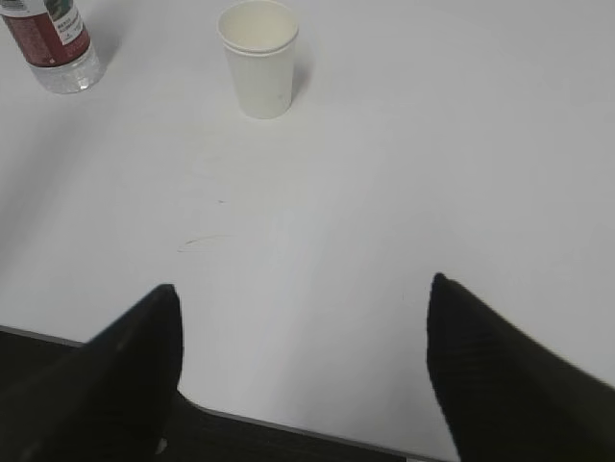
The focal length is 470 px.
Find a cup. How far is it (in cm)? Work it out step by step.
Pixel: (258, 58)
Opposite edges: (228, 59), (294, 59)
Size in pixels = 294 - 228 = 66 px
Real size ≈ 5.9 cm
Depth = focal length · real size / size in pixels = 470 · 5.9 / 66 = 42.0 cm
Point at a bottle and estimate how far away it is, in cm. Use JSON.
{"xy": [53, 43], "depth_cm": 44.1}
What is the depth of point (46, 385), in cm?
7.5
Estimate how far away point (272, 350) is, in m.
0.347
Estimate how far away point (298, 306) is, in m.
0.366
